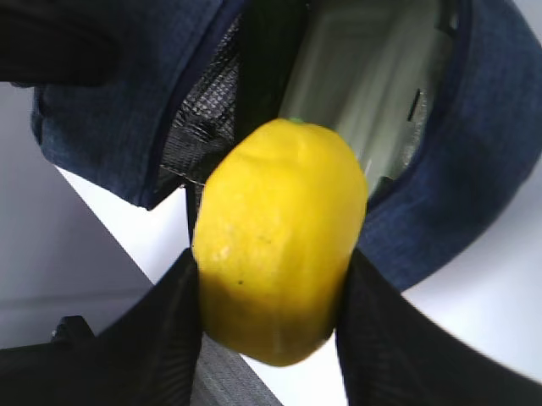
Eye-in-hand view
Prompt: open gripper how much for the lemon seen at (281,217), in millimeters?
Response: The lemon seen at (281,217) has a width of 40 mm.

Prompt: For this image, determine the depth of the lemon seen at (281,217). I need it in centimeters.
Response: The lemon seen at (281,217) is at a depth of 10.0 cm.

